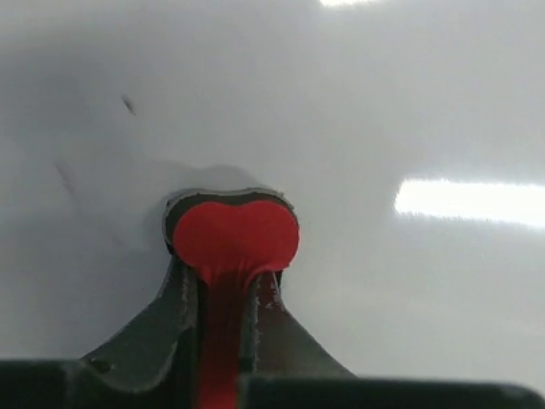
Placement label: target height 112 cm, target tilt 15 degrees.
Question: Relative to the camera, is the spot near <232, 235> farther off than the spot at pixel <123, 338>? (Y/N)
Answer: Y

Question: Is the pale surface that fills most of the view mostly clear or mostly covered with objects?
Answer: Mostly clear

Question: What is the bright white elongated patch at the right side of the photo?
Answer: It is a reflection of a light on the glossy surface.

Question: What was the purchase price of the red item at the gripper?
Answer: The price of the red item cannot be determined from the photo.

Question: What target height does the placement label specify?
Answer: 112 cm

